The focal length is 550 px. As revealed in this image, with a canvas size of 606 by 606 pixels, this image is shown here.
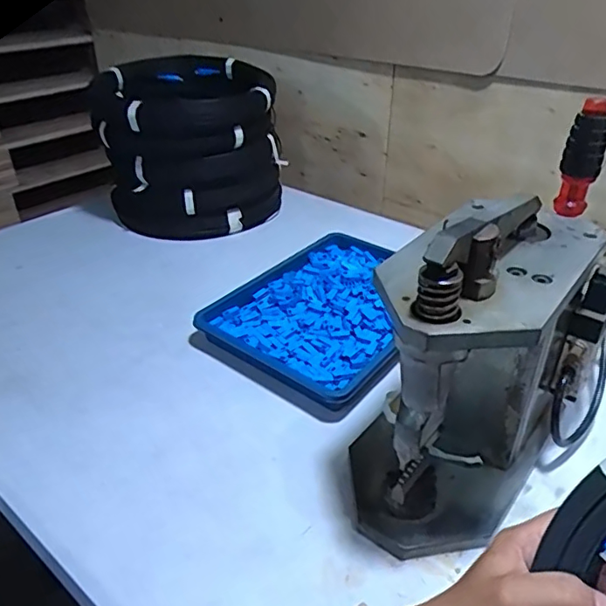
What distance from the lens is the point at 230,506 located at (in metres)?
0.520

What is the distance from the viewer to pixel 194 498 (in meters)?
0.525

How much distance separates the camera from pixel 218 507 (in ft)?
1.701

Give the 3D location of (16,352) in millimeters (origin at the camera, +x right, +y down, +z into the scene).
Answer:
(-353, 61, 680)

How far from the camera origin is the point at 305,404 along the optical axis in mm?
615

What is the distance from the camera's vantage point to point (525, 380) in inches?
18.50

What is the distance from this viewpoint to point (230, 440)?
588 mm

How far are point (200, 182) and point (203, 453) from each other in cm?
46.5

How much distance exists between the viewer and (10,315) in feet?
2.448

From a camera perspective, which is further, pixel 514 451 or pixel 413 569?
pixel 514 451

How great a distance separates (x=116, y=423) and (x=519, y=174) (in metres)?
0.723

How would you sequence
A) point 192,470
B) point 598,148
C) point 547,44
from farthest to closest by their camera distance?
point 547,44
point 192,470
point 598,148

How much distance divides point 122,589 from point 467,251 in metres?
0.377

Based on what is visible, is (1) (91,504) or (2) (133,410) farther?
(2) (133,410)

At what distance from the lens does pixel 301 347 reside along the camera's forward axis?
68.2 cm

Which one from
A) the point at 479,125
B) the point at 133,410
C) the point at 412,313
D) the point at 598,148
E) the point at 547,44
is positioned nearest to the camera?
the point at 412,313

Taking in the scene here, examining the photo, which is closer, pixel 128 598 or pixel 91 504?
pixel 128 598

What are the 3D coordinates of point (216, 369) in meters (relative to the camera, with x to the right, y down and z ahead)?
(-0.106, 0.082, 0.676)

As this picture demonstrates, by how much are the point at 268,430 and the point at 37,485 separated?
0.229m

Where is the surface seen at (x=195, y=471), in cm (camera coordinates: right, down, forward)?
(-10.8, 16.8, 55.3)

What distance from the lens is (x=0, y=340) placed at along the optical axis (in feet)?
2.309

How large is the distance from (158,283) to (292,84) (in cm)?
52.9

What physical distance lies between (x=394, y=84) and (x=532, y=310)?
2.328 ft
